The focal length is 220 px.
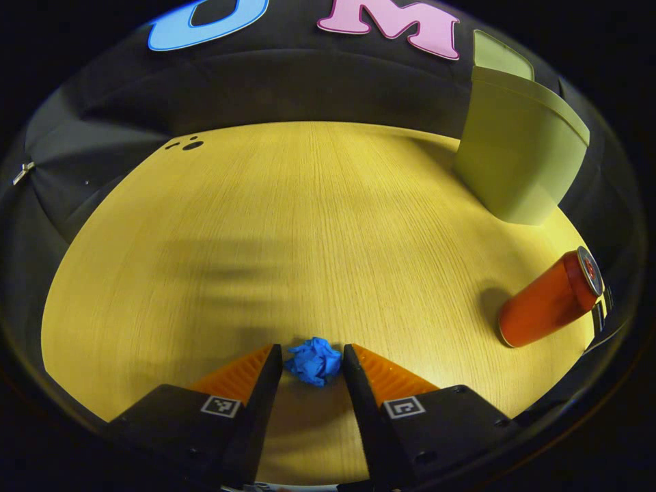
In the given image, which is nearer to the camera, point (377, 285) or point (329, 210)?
point (377, 285)

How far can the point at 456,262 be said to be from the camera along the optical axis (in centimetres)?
19.4

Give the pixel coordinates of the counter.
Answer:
(283, 225)

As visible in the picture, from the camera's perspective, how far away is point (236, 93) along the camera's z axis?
355mm

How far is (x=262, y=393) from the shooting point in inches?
3.04

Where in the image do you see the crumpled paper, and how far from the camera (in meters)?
(314, 361), 0.115 meters

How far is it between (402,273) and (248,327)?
0.135 metres

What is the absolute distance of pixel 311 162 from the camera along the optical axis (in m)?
0.310

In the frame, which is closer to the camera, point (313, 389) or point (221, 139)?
point (313, 389)

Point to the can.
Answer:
[550,299]

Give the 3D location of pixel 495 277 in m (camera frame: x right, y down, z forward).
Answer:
(0.182, 0.037, 0.183)

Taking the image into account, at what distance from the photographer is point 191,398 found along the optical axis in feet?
0.178

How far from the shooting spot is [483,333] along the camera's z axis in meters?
0.142

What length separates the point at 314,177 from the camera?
28.0 centimetres

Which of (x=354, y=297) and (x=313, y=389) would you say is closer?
(x=313, y=389)

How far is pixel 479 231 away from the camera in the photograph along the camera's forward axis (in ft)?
0.758

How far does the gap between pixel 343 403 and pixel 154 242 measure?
248mm

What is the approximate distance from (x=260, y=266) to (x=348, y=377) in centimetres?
12.1

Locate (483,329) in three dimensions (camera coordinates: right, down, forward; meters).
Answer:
(0.140, 0.081, 0.144)

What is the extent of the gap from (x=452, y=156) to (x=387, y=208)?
324 mm
